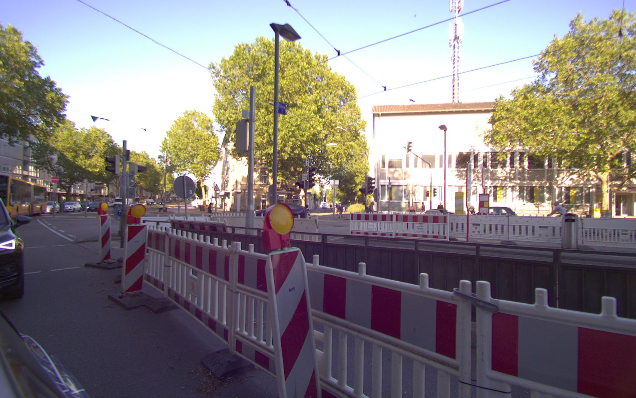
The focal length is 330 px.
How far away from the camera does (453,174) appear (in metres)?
37.7

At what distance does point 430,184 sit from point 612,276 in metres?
31.9

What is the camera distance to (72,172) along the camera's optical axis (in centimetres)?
6265

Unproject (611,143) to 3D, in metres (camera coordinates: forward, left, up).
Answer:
(27.86, -25.15, 4.44)

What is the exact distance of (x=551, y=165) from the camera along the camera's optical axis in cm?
3582

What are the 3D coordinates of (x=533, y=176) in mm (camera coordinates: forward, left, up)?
(36190, -24161, 2273)

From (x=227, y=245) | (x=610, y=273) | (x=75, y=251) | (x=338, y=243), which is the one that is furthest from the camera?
(x=338, y=243)

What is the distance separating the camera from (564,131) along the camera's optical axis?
2621 centimetres

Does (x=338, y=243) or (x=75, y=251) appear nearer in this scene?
(x=75, y=251)

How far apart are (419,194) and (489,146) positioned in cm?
913

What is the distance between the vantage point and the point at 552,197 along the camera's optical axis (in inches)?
1411

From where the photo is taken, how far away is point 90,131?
70276 millimetres

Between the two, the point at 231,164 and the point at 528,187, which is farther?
the point at 231,164

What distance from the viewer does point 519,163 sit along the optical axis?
36497mm

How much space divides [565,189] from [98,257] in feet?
141

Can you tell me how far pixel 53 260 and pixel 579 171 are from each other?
36.7 m

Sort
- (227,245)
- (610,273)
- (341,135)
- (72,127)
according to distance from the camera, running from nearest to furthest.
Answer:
1. (227,245)
2. (610,273)
3. (341,135)
4. (72,127)

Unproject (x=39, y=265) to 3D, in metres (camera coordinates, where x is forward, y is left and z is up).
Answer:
(7.73, 6.40, -1.54)

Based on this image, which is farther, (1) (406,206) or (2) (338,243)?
(1) (406,206)

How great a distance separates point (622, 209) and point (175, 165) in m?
64.7

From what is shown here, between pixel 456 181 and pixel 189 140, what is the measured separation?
45250mm

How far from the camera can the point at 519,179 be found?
36.4 metres

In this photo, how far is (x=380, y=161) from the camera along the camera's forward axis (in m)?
39.4
